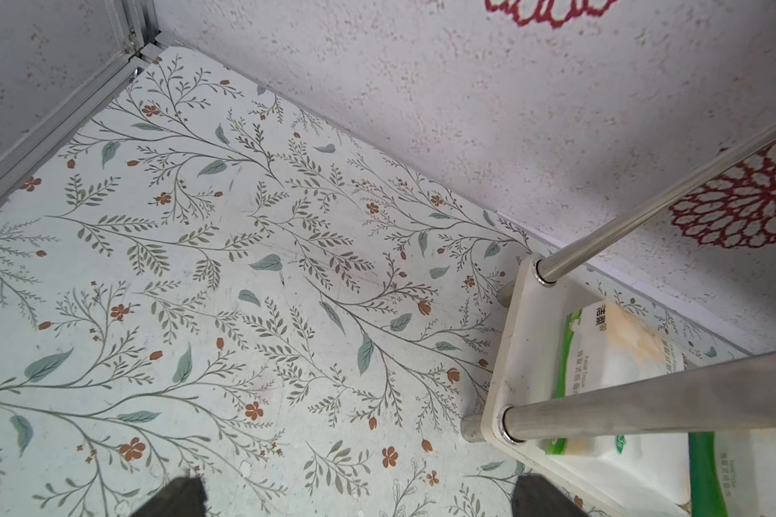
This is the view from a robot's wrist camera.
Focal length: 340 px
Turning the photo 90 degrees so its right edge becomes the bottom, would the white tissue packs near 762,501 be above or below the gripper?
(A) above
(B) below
(B)
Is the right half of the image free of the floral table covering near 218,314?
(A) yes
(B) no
(A)
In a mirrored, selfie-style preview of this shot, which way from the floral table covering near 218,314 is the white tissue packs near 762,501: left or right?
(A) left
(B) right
(A)
